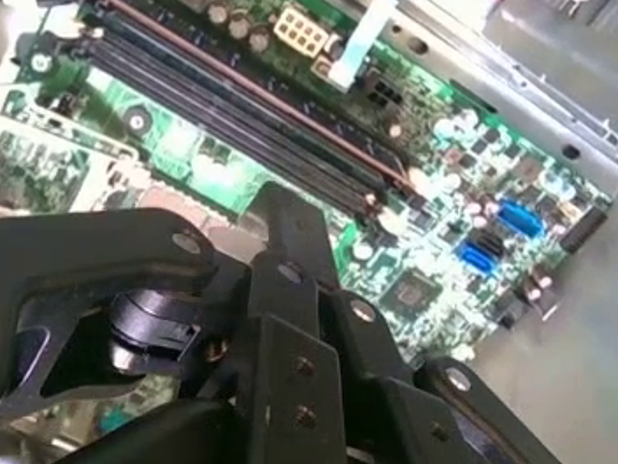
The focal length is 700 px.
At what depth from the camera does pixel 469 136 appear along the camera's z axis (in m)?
0.294

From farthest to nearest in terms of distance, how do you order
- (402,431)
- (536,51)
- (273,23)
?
1. (273,23)
2. (536,51)
3. (402,431)

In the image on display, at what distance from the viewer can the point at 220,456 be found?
7.9 centimetres

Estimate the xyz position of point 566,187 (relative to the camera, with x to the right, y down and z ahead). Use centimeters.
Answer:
(10.9, -1.9, 30.3)

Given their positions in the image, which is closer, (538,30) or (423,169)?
(538,30)

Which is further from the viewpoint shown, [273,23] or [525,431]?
[273,23]

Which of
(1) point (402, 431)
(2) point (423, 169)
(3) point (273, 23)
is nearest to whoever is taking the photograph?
(1) point (402, 431)

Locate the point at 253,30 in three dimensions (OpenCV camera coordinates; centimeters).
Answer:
(-2.1, -7.6, 26.2)

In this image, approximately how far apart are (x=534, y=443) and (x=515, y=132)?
0.206 m

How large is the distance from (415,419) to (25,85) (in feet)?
0.750

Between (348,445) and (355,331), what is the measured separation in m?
0.023

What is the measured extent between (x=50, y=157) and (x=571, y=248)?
0.230 meters

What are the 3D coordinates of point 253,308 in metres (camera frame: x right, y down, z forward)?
(-0.008, 0.012, 0.104)

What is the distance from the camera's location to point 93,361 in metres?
0.104

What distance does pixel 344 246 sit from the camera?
0.315 m

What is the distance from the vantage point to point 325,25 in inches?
10.50

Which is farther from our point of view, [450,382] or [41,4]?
[41,4]

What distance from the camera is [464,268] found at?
0.322 metres

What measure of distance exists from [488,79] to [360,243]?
87 millimetres

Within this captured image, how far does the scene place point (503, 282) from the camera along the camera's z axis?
32.7cm

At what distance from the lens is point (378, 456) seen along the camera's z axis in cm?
9.0

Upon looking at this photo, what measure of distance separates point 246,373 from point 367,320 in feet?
0.127

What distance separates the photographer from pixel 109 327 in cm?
10.5
